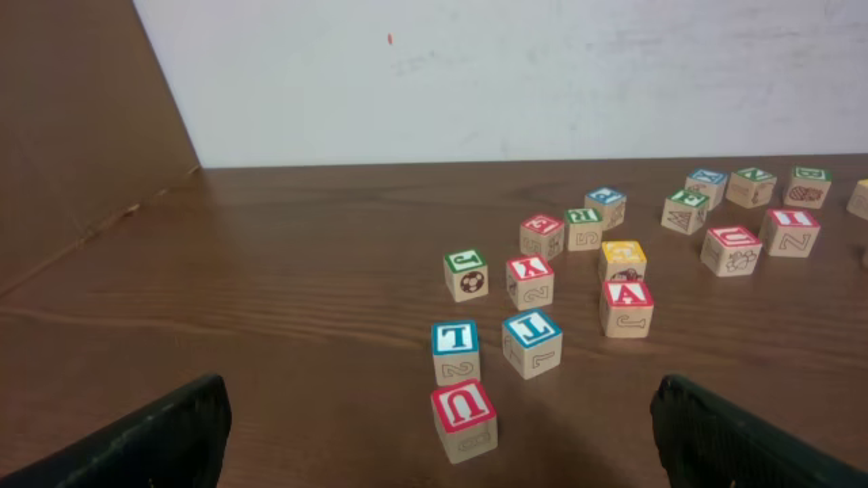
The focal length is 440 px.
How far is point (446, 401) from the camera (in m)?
0.253
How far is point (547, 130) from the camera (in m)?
0.580
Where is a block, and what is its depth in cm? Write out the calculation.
Position in the image: (465, 415)
Edges: (452, 385), (479, 455)
Span in pixels = sqrt((479 - 452)^2 + (455 - 385)^2) = 75 px
True span: about 4.2 cm
Depth = focal length * true span / span in pixels = 440 * 4.2 / 75 = 24.6 cm
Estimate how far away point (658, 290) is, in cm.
35.8
